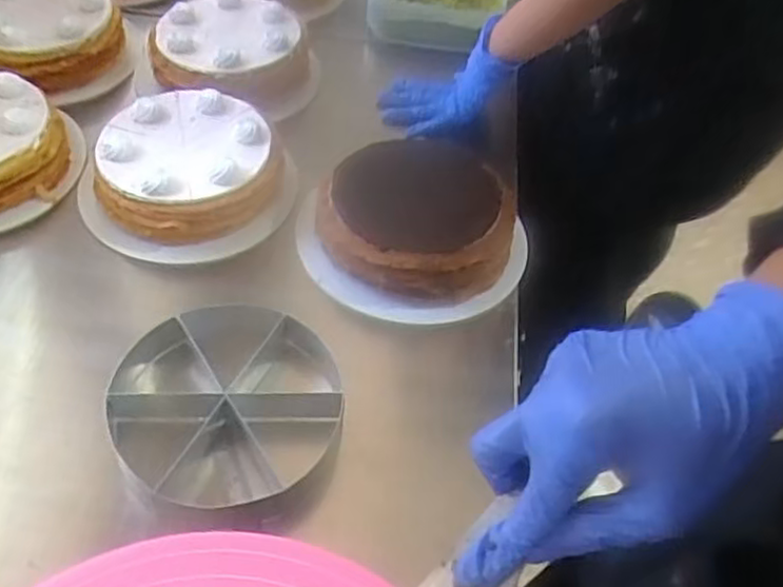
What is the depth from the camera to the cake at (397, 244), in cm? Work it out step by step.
Edges: (295, 233), (525, 233)
Real size across the line of sight ≈ 21.0 cm
Apparent size = 525 - 295 = 230 px
Focal length ≈ 750 px
Distance from the camera = focal length × real size / apparent size = 750 × 21.0 / 230 = 68.5 cm
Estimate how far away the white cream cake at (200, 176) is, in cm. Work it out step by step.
Edges: (78, 183), (297, 182)
Real size across the line of sight ≈ 21.2 cm
Apparent size = √((297 - 78)² + (183 - 182)²) = 219 px
Distance from the camera = focal length × real size / apparent size = 750 × 21.2 / 219 = 72.6 cm
